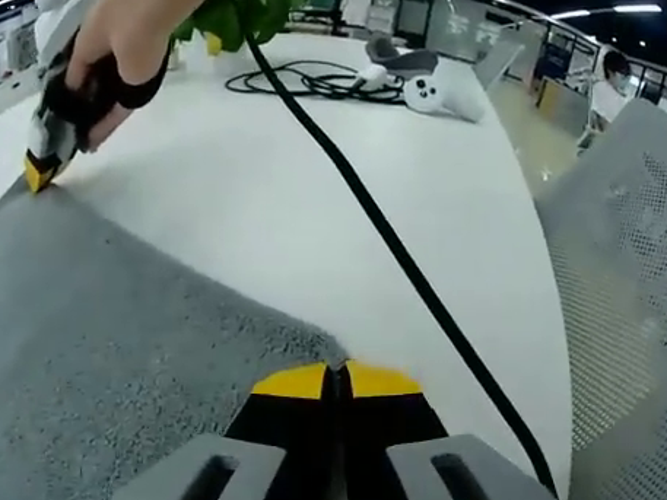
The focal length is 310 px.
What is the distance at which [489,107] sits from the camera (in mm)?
556

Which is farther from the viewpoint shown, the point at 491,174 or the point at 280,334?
the point at 491,174

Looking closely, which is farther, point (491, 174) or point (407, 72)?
point (407, 72)

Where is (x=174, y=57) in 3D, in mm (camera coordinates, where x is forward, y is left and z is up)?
(519, 360, 413)

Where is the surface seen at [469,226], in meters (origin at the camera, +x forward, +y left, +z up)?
(0.226, -0.106, 0.017)

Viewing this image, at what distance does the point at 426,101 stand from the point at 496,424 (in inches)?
17.19

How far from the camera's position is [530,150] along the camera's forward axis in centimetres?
264.8

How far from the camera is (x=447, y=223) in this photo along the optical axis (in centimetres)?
22.5

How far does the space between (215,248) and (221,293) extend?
0.119 feet

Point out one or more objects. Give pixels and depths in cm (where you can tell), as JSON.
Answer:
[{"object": "grey towel", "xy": [83, 350]}, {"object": "black cable", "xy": [374, 219]}, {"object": "grey mesh chair", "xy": [666, 308]}, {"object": "white table", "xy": [256, 175], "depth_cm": 24.4}]

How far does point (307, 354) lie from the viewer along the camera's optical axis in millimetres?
137

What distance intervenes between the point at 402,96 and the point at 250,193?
0.354m

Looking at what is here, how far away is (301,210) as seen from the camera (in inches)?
8.53

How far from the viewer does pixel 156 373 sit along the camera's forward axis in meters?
0.116

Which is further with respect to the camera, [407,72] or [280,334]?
[407,72]

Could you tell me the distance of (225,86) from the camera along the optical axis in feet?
1.448

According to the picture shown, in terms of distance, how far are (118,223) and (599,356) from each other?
33.1 centimetres

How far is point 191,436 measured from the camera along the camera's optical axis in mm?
99
